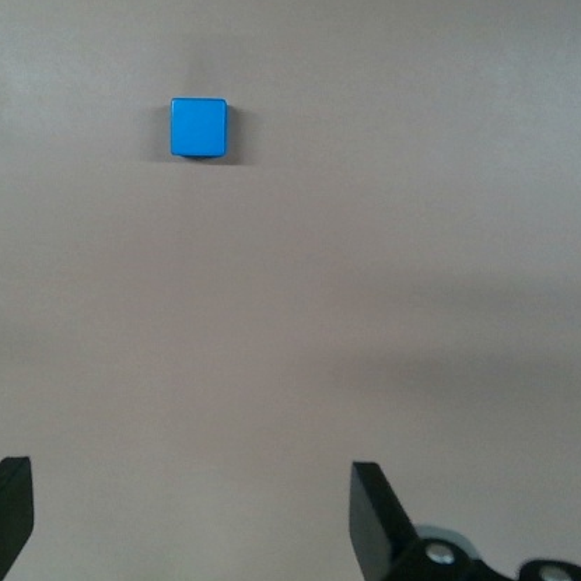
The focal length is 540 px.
Input: What 3D move, in the hand's own frame, puts the fingertips on the blue cube @ [196, 116] in cm? Roughly is fine. Tell me briefly.
Output: Move the gripper 2 centimeters to the left, 16 centimeters up and 33 centimeters forward.
